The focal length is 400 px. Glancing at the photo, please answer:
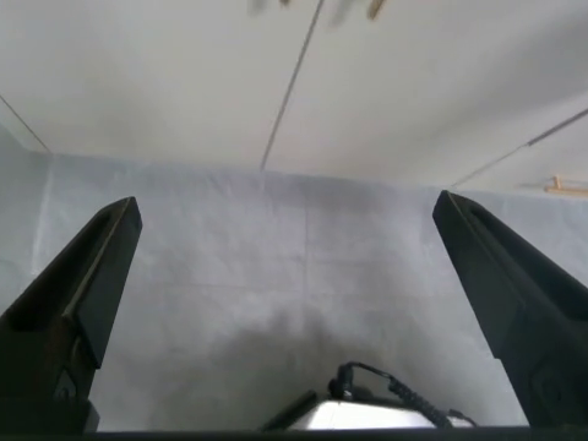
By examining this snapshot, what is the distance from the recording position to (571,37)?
424mm

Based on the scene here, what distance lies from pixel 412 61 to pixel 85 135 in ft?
1.613

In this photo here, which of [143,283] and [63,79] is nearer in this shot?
[63,79]

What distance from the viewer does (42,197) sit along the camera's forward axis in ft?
2.457

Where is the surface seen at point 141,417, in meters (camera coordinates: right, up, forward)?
(-0.300, -0.388, 0.732)

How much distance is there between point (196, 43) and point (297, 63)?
0.116 metres

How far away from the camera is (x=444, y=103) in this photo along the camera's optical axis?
0.539m

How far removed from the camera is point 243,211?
0.863 metres

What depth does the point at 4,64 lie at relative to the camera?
0.437 meters

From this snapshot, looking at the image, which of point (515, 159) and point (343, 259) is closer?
point (515, 159)

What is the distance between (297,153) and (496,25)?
1.140 feet

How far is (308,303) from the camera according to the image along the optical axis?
0.854 meters

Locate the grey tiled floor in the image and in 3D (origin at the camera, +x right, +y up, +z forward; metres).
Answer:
(273, 245), at (-0.046, -0.057, 0.863)

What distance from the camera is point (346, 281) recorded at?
88.4cm

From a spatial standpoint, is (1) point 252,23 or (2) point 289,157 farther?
(2) point 289,157

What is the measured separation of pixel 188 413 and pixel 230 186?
0.480 meters

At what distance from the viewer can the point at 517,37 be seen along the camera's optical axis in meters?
0.422

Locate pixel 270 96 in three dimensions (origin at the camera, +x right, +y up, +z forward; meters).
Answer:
(-0.032, 0.164, 0.517)
